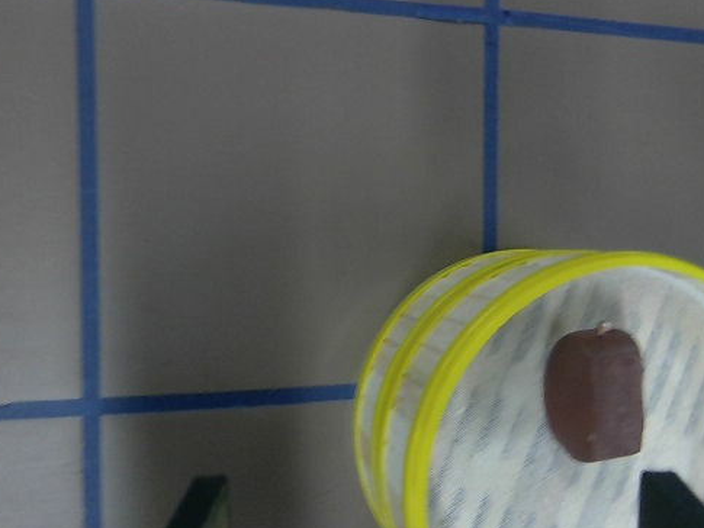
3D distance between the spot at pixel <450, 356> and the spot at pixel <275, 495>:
173 mm
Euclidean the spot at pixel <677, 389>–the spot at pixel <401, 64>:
248 mm
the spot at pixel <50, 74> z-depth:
375 mm
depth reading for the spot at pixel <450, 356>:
299 mm
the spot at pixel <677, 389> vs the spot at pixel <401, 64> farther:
the spot at pixel <401, 64>
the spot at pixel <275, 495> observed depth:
410 mm
